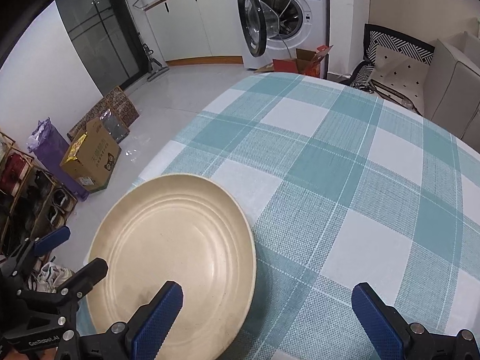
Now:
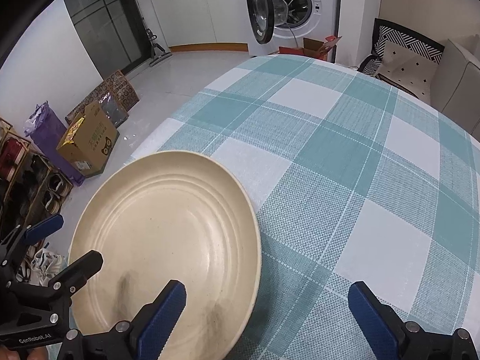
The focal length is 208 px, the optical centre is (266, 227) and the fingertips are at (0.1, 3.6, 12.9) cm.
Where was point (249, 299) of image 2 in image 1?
[246, 299]
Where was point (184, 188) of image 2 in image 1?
[189, 206]
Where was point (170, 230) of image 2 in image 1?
[179, 243]
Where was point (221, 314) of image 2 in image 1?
[224, 314]
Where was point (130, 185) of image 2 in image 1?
[141, 205]
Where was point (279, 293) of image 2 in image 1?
[273, 293]
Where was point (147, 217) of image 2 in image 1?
[157, 232]
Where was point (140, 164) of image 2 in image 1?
[149, 186]
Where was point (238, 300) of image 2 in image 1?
[237, 301]
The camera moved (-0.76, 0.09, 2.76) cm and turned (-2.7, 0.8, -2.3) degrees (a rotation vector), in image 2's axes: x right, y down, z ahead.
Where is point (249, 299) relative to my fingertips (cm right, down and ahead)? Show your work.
Same point in image 1: (246, 299)
Lens distortion: too large to triangulate
Depth by eye ≈ 11.6 cm
Right of the camera ≈ -1.0 cm
Down from the camera ≈ 4.2 cm
Offset = (right, down, depth) − fingertips = (-1.0, 4.2, 11.6) − (0.1, 3.6, 12.9) = (-1.1, 0.6, -1.3) cm
Between the fingers? yes
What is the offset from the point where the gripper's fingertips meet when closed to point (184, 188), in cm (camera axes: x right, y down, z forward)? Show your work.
Same point in image 1: (189, 206)
Lens distortion: small
Without the rotation = (189, 206) rotated by (2.7, -0.8, 2.3) degrees = (186, 193)
Parallax in y = 193 − 188 = 5 px, too small to triangulate
Depth by eye ≈ 17.1 cm
Right of the camera ≈ -7.3 cm
Down from the camera ≈ -3.4 cm
Offset = (right, down, depth) − fingertips = (-7.3, -3.4, 17.1) − (0.1, 3.6, 12.9) = (-7.4, -7.0, 4.2) cm
Between the fingers? no
